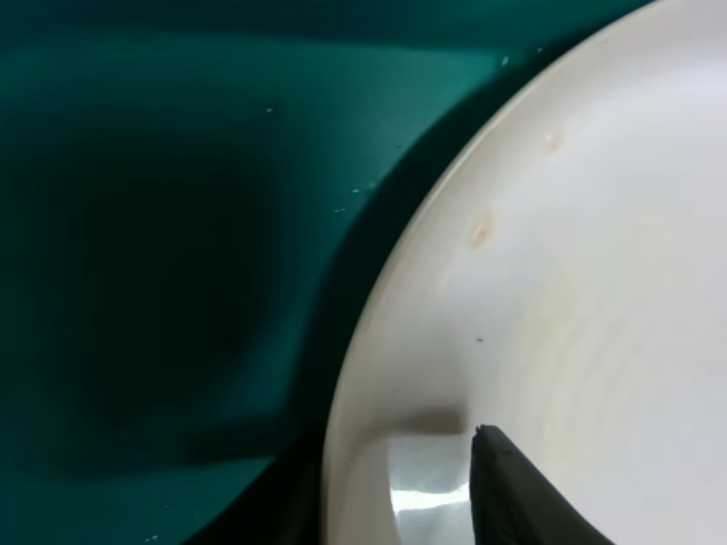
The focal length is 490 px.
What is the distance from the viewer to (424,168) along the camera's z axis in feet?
0.312

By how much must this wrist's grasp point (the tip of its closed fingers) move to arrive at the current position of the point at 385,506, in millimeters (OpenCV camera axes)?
(-2, 13, 4)

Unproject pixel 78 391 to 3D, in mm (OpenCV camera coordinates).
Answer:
(-53, 22, 95)

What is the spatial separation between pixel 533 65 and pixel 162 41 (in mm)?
68

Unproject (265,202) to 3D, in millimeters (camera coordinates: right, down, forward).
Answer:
(-18, -13, 93)

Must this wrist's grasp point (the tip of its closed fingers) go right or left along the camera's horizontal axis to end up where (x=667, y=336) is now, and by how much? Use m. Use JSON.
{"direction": "right", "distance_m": 0.061}

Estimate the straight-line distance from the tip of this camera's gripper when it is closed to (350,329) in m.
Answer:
0.025

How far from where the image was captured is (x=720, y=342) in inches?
4.15

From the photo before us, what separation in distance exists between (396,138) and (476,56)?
0.86 inches

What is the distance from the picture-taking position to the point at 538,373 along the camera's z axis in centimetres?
10.1

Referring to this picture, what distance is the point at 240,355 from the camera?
0.320 feet

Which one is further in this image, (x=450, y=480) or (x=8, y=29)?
(x=450, y=480)

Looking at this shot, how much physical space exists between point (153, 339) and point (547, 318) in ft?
0.254

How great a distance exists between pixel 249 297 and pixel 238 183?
0.021 meters

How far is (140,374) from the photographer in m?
0.096

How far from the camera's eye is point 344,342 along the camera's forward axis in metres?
0.100

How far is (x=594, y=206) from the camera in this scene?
0.095 m

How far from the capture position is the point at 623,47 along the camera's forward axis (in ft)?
0.287

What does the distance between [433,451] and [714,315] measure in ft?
0.230

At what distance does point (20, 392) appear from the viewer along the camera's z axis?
0.093 metres

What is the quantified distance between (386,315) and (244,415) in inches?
1.39

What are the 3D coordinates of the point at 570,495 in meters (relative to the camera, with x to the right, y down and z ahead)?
(0.047, 0.051, 0.108)
